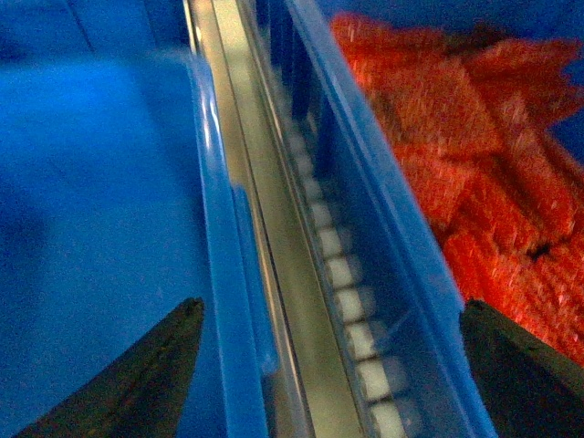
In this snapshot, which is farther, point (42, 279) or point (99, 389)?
point (42, 279)

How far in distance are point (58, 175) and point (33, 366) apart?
165 mm

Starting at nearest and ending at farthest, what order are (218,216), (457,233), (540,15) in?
1. (218,216)
2. (457,233)
3. (540,15)

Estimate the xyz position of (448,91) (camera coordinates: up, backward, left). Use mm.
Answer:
(137, -374, -153)

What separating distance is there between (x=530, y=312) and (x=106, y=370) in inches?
11.18

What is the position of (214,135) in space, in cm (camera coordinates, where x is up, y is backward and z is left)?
(5.3, -21.7, 5.1)

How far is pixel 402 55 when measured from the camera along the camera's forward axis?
1.303 feet

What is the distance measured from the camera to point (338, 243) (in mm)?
375

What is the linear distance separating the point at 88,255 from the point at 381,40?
0.376 meters

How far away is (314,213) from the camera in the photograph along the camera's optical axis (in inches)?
15.81

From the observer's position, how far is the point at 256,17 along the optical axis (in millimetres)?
596

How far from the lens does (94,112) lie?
26.6 centimetres

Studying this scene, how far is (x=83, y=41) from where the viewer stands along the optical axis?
399 mm

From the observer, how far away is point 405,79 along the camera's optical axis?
0.377 metres

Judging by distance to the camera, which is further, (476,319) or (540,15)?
(540,15)

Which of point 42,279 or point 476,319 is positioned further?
point 42,279

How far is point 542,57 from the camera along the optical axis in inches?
15.66

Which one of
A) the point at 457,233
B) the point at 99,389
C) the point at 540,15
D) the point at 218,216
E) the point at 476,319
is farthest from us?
the point at 540,15

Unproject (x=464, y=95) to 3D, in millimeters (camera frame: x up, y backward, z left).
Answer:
(133, -373, -169)

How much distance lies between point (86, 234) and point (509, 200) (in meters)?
0.404

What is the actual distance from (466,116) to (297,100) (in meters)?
0.196

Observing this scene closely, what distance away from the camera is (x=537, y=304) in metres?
0.271

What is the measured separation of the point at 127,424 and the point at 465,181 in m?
0.306
